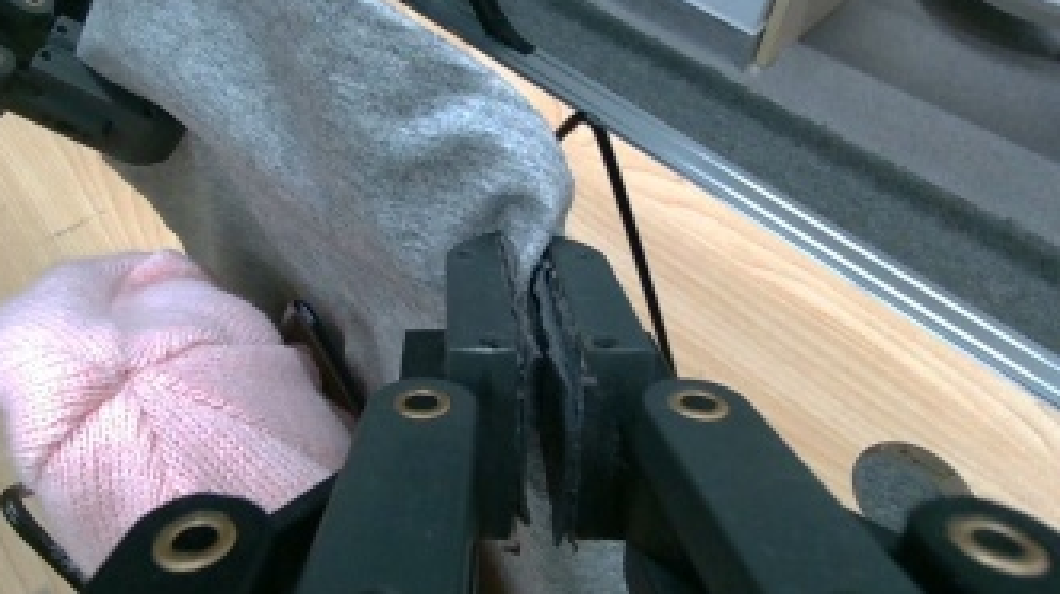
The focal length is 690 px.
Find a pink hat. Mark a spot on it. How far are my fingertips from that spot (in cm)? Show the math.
Where the fingertips would meet: at (516, 301), depth ≈ 11.2 cm
Pink hat: at (154, 384), depth ≈ 12.3 cm
Ahead = object depth - fingertip depth = 12.3 - 11.2 = 1.1 cm
Right of the fingertips ≈ -6.3 cm
Down from the fingertips ≈ 1.6 cm
Total distance = sqrt(ahead^2 + right^2 + down^2) = sqrt(1.1^2 + (-6.3)^2 + 1.6^2) = 6.6 cm
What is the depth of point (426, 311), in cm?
12.8
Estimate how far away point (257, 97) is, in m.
0.148
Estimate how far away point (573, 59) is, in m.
1.417
